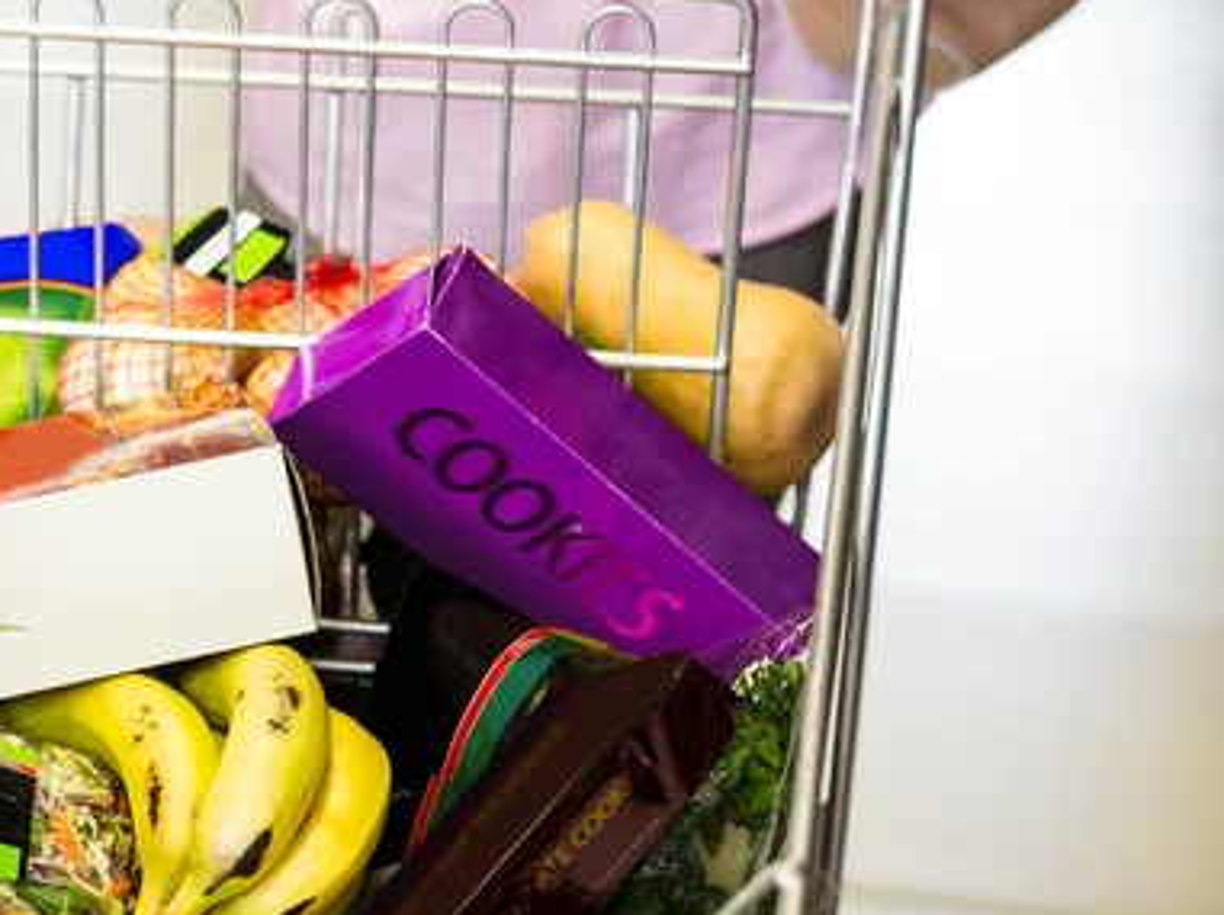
[request] Find the depth of the green plastic wrapped item at 711,862.
A: 3.01 meters B: 1.40 meters C: 0.65 meters
[reply] B: 1.40 meters
[request] Guess the length of the purple cookies box at 534,473.
A: 0.40 meters B: 0.78 meters C: 0.11 meters D: 0.21 meters
[reply] D: 0.21 meters
[request] In the actual world, the brown chocolate box at 541,836 is how far from the green plastic wrapped item at 711,862?
A: 0.08 meters B: 0.31 meters C: 0.16 meters D: 0.04 meters
[reply] A: 0.08 meters
[request] Tell me how far into the scene the purple cookies box at 534,473 sits, measured from the camera.
A: 1.43 meters B: 2.99 meters C: 6.25 meters
[reply] A: 1.43 meters
